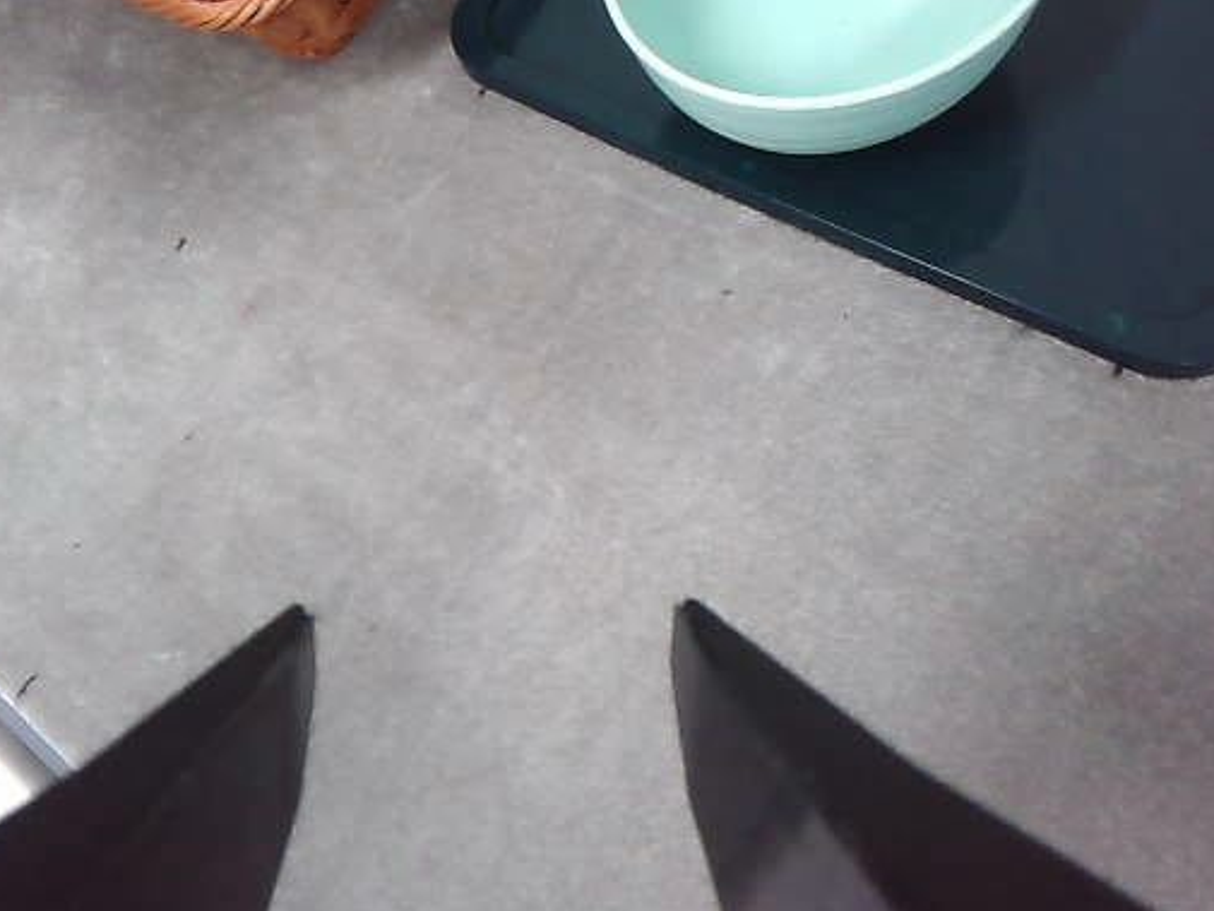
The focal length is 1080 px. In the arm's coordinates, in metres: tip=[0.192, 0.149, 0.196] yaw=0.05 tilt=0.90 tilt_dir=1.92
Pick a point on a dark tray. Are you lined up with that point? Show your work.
Dark tray: at (1070, 200)
Going straight down, the gripper lands at: (727, 802)
Error right in the image ≈ 0.108 m
Error up in the image ≈ 0.151 m
Image right, in the arm's axes = (cos(yaw), sin(yaw)) = (cos(0.05), sin(0.05)) = (0.999, 0.050)
Image up, in the arm's axes = (-sin(yaw), cos(yaw)) = (-0.050, 0.999)
Move = error right × image right + error up × image up = 0.108 × (0.999, 0.050) + 0.151 × (-0.050, 0.999) = (0.100, 0.156) m
New position = tip + move = (0.192, 0.149) + (0.100, 0.156) = (0.292, 0.305) m
Distance to move = √(0.100² + 0.156²) = 0.185 m
Lined up (within 0.02 m)? 0.185 ≥ 0.02, so no
